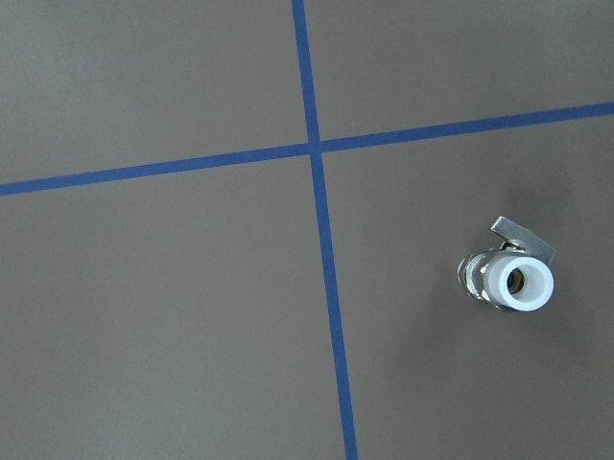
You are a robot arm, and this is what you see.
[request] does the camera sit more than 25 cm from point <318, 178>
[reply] Yep
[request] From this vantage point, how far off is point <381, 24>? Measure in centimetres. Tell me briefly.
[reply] Point <381, 24> is at a depth of 37.6 cm.
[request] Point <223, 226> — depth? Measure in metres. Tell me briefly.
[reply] The distance between the lens and point <223, 226> is 0.385 m.
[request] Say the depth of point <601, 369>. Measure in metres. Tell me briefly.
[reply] Measured from the camera, point <601, 369> is 0.365 m away.
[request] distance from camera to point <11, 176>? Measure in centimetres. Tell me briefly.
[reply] Point <11, 176> is at a depth of 39.7 cm.
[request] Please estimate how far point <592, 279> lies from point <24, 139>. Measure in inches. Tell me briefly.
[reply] Taking depth into account, point <592, 279> and point <24, 139> are 19.8 in apart.
